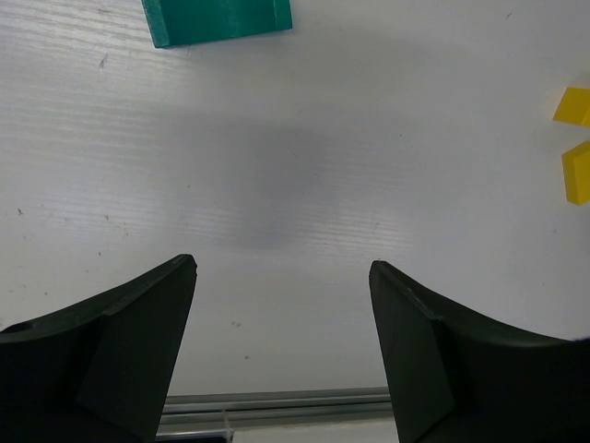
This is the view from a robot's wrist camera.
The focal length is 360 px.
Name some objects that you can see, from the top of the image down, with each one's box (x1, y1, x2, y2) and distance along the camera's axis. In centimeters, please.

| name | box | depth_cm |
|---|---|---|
| green block | [142, 0, 292, 48] | 18.7 |
| yellow block | [554, 88, 590, 126] | 27.0 |
| yellow block | [562, 141, 590, 205] | 29.6 |

